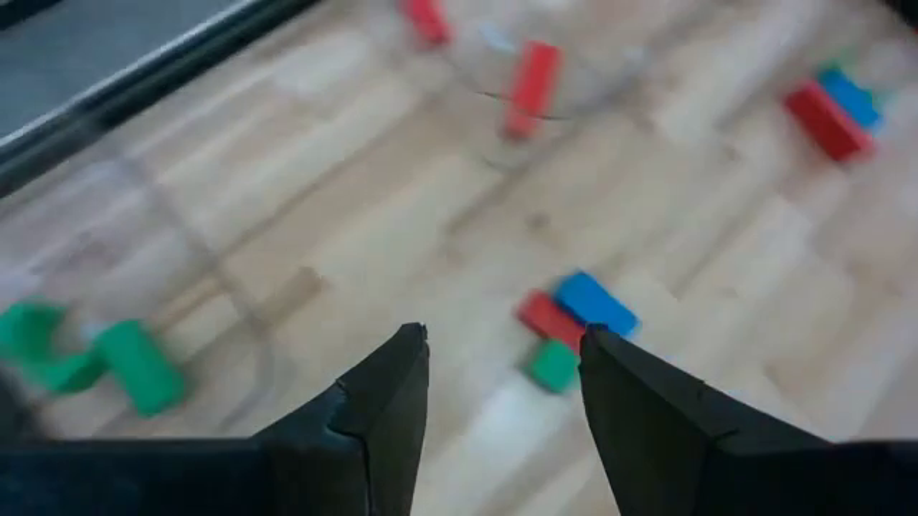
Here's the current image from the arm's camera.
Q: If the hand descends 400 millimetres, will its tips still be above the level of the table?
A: Nope
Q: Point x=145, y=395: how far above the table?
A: 31 millimetres
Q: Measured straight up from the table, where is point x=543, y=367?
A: 27 millimetres
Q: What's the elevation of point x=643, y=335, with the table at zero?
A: 0 millimetres
